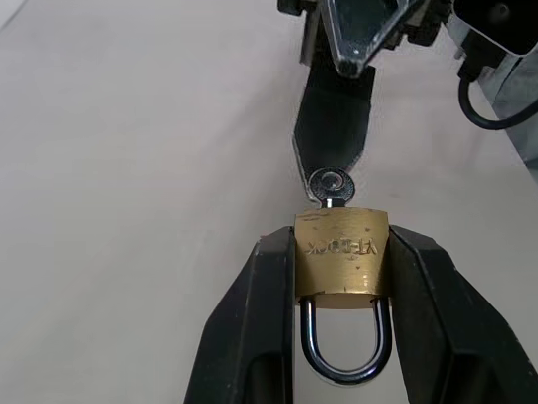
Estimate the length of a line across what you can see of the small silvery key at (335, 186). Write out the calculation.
Real size ≈ 1.2 cm
Opposite edges: (308, 186), (354, 186)
Size in the image = 354 − 308 = 46 px
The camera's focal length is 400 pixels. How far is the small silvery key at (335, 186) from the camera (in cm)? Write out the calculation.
Depth = focal length × real size / size in the image = 400 × 1.2 / 46 = 10.4 cm
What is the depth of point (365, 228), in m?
0.092
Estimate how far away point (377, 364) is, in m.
0.082
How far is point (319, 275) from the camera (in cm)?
8.6
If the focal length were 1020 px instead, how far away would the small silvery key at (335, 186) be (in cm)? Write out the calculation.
Depth = focal length × real size / size in the image = 1020 × 1.2 / 46 = 26.6 cm
